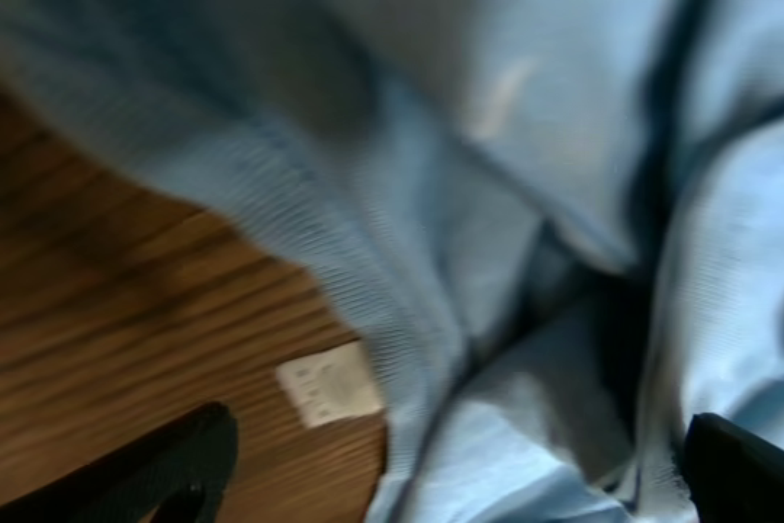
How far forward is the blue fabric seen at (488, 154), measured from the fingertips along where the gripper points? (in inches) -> 0.8 inches
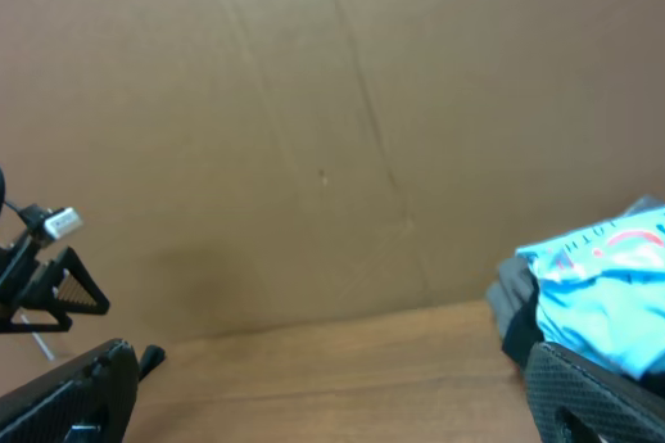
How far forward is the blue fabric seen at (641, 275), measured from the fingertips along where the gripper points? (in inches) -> 9.7 inches
